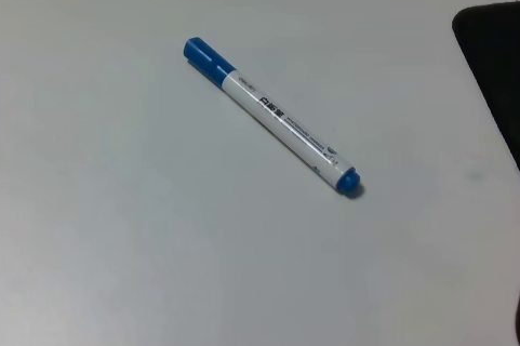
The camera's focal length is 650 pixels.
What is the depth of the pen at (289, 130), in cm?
40.2
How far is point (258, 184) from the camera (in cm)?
37.5
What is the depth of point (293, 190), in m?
0.37
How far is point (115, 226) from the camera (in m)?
0.36
